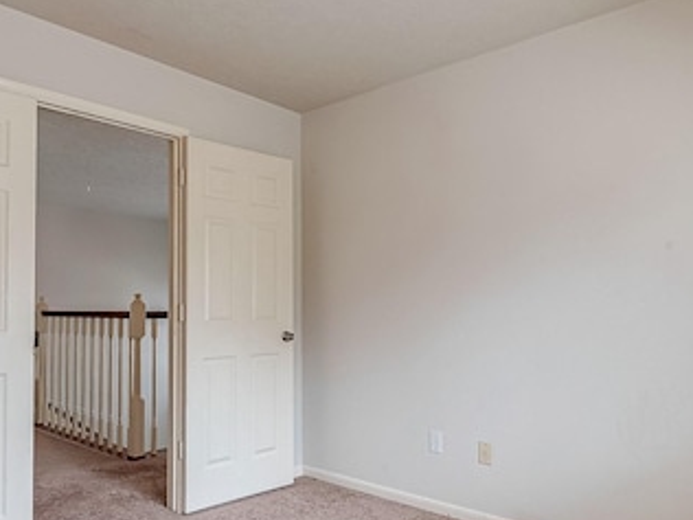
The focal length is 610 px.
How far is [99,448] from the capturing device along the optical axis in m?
4.66

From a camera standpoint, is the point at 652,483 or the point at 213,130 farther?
the point at 213,130

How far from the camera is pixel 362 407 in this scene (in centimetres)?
371

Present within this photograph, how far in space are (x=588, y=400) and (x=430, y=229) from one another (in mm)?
1147

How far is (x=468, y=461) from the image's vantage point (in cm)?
324

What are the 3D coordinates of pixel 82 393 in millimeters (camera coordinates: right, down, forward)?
(-2193, 1103, 4908)

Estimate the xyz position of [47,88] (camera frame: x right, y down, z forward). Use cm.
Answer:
(-137, -78, 267)

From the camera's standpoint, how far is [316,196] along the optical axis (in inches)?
157

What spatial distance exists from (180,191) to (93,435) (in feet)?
8.36

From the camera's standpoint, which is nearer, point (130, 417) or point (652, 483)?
point (652, 483)

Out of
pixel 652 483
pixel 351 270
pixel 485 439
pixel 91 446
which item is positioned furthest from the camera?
pixel 91 446

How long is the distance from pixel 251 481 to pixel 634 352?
6.97 feet

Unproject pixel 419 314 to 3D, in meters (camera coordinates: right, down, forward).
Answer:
(0.39, 0.30, 3.45)

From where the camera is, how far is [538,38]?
3022 millimetres

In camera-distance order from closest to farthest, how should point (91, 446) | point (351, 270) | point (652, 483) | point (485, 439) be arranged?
point (652, 483)
point (485, 439)
point (351, 270)
point (91, 446)

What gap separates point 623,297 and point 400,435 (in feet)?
4.71

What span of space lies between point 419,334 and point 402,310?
17 centimetres

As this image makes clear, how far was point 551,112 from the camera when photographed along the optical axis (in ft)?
9.80

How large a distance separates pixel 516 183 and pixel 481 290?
57 centimetres

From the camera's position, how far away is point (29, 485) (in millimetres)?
2565

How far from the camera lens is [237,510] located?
3261 mm

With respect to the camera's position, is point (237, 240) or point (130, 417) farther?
point (130, 417)

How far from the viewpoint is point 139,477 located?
12.7 feet
